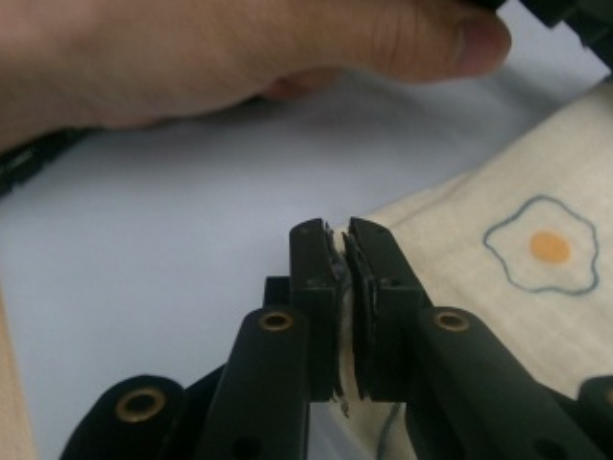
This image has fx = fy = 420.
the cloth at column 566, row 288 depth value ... 0.093 m
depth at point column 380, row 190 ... 0.139 m
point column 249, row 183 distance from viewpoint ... 0.144 m
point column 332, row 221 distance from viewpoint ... 0.130 m
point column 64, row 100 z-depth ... 0.120 m
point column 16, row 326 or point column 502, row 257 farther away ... Point column 16, row 326
